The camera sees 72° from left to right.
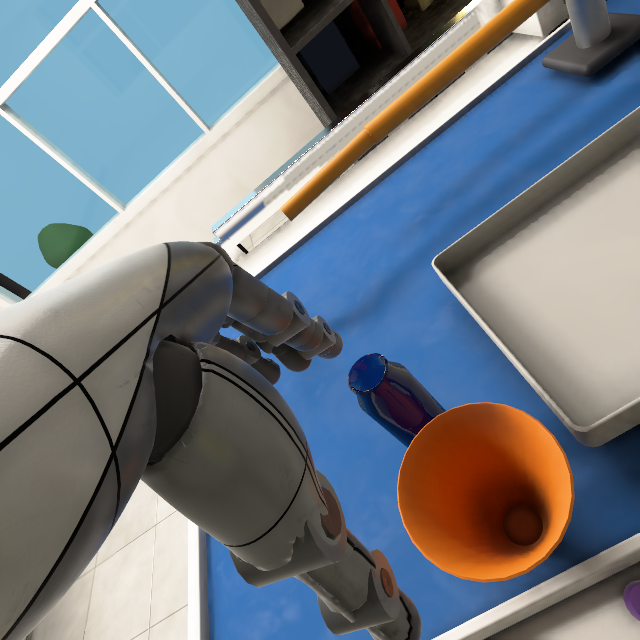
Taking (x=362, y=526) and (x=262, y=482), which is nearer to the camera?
(x=262, y=482)

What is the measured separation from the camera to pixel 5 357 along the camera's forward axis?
0.201ft

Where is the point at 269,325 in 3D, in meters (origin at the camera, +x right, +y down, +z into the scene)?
(-0.019, 0.002, 0.167)

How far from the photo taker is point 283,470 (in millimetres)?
93

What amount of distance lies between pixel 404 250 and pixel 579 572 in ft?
1.24

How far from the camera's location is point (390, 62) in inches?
84.57

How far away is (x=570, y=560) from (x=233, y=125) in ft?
10.08

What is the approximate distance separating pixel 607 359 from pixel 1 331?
13.82 inches

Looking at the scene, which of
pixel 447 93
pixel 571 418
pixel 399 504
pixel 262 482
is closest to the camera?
pixel 262 482

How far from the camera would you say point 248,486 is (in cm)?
8.8

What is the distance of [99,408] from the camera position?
0.07 m

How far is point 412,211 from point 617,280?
0.971ft

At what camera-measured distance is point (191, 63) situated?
2.94 metres

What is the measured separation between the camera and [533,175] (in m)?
0.49

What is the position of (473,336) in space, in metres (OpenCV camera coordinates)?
(0.146, 0.016, 0.420)

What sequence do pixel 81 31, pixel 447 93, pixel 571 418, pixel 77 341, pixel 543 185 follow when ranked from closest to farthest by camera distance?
pixel 77 341, pixel 571 418, pixel 543 185, pixel 447 93, pixel 81 31

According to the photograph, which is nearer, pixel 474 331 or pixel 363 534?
pixel 363 534

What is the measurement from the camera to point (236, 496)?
0.288 ft

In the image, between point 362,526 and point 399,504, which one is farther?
point 362,526

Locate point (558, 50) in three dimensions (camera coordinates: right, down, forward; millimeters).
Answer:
(304, -343, 564)

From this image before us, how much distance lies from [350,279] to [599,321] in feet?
1.02

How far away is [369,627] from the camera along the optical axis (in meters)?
0.12

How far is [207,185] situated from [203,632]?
9.984 feet
